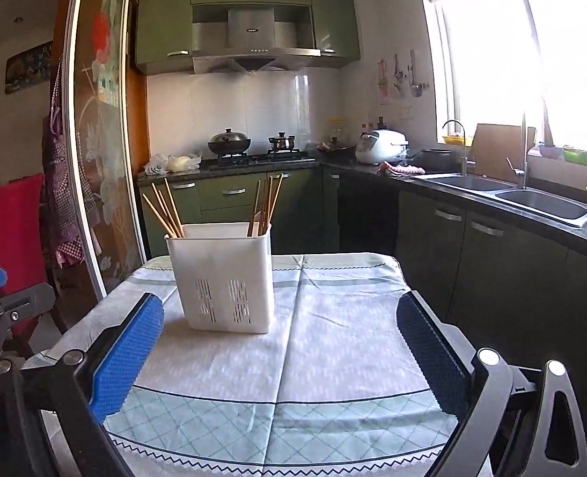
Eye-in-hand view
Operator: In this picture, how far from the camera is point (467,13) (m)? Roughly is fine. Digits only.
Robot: 1.07
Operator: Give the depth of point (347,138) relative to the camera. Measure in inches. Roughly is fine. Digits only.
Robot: 90
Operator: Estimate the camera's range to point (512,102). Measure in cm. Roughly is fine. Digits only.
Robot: 105
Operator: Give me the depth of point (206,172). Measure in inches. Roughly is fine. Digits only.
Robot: 71
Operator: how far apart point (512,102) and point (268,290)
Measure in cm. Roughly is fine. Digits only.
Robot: 155
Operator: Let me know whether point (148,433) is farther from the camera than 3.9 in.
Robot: yes
